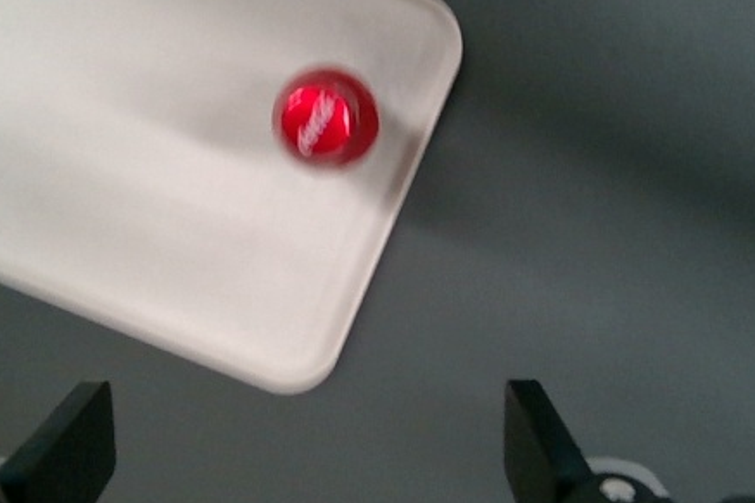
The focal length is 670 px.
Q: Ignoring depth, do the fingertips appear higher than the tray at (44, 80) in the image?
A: no
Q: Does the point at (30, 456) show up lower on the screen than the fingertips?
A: yes
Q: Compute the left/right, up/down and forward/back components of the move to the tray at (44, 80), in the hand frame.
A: left 18.2 cm, up 7.2 cm, forward 27.7 cm
